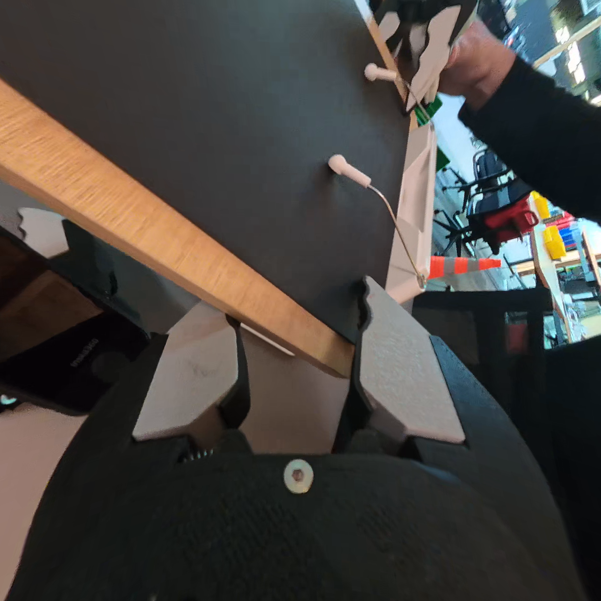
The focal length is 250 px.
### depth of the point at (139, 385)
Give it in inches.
Around 2.8 inches

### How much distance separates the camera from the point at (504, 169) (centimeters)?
Around 283.5 centimeters

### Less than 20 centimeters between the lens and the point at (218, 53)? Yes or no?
Yes

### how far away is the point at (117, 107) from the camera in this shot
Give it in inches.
Around 3.0 inches

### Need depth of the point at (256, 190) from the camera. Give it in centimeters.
Around 10.7 centimeters

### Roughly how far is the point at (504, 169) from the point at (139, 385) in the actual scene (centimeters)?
Around 391.4 centimeters

